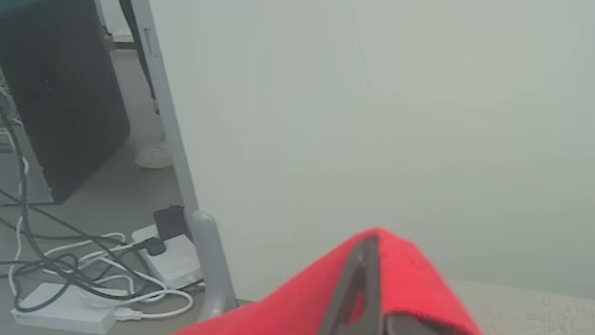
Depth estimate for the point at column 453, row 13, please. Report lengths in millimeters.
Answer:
From where the picture was taken, the point at column 453, row 13 is about 541mm away.
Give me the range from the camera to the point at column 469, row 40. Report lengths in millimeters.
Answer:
The estimated depth of the point at column 469, row 40 from the camera is 544mm.
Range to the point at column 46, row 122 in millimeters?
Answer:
The range from the camera to the point at column 46, row 122 is 1513mm.
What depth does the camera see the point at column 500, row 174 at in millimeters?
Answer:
The point at column 500, row 174 sits 589mm from the camera.
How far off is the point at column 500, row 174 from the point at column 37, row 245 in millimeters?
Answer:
The point at column 37, row 245 and the point at column 500, row 174 are 1126mm apart.
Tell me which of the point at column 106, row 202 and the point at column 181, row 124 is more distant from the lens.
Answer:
Out of the point at column 106, row 202 and the point at column 181, row 124, the one further from the camera is the point at column 106, row 202.
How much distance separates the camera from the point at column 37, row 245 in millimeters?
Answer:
The range from the camera to the point at column 37, row 245 is 1314mm.
